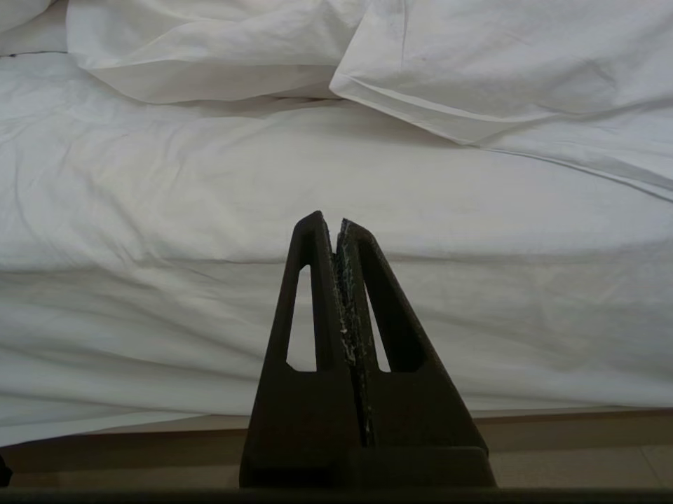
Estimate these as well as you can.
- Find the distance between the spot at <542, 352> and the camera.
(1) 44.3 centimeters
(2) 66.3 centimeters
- (1)
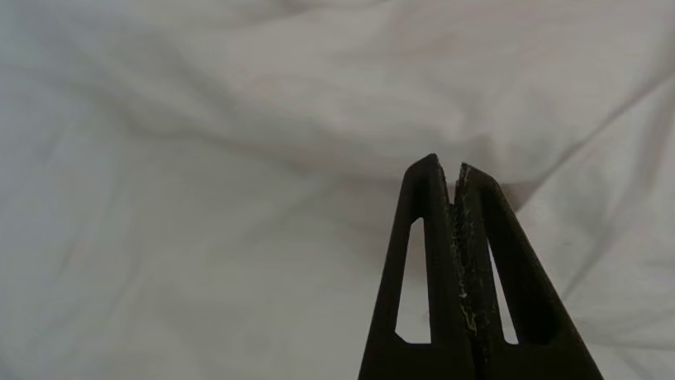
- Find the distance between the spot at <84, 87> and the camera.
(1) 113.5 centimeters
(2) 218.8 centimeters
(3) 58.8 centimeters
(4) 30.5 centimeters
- (4)
